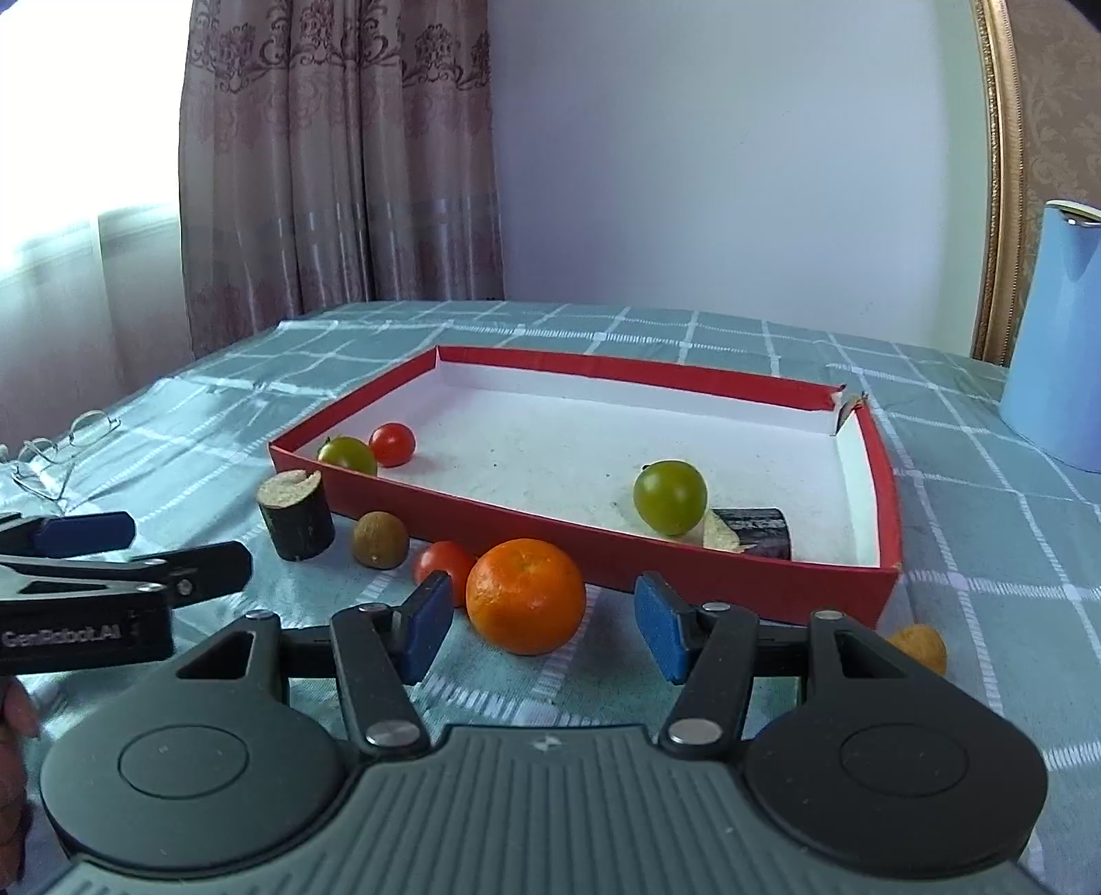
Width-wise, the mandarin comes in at 43 mm.
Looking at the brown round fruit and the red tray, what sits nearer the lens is the red tray.
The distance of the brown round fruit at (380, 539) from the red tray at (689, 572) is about 130 mm.
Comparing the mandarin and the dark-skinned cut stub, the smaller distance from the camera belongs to the mandarin.
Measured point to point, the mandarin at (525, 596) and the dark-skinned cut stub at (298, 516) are 120 mm apart.
